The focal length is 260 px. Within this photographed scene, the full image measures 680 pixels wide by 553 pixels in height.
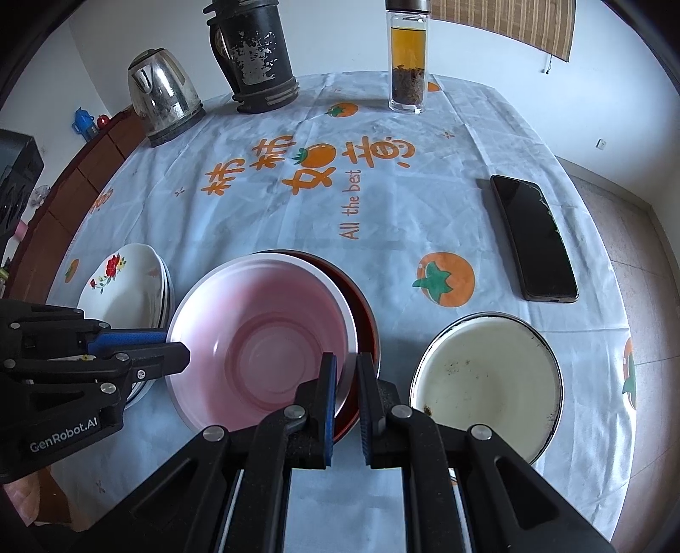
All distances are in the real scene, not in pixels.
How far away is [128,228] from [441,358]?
45.5 centimetres

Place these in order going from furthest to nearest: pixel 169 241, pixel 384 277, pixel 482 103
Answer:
pixel 482 103 > pixel 169 241 > pixel 384 277

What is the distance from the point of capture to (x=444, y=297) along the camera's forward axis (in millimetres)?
205

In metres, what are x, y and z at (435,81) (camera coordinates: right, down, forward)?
(0.220, -0.502, 0.438)

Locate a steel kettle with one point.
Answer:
(164, 94)

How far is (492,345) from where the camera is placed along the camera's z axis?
0.16 m

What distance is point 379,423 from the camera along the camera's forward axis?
0.08 metres

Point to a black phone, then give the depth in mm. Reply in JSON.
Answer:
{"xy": [534, 238], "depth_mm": 215}

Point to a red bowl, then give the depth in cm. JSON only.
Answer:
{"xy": [366, 323], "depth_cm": 14.1}

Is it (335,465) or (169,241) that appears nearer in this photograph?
(335,465)

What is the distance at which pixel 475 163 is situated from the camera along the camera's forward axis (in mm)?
280

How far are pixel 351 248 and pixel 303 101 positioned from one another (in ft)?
1.26

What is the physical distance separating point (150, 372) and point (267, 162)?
0.985 ft

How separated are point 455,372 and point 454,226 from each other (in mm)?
142

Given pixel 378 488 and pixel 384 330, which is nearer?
pixel 378 488

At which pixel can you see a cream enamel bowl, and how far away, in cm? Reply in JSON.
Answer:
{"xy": [485, 374], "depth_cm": 17.3}

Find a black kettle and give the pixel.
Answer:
(255, 55)

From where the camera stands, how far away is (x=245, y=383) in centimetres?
17.0

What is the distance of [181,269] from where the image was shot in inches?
9.66

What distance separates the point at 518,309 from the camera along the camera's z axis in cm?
19.3

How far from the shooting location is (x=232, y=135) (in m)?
0.37

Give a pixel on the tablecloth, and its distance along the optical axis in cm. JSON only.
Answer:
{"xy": [383, 213], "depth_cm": 25.0}

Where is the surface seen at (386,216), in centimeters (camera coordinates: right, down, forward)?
(4.4, -7.6, 24.8)
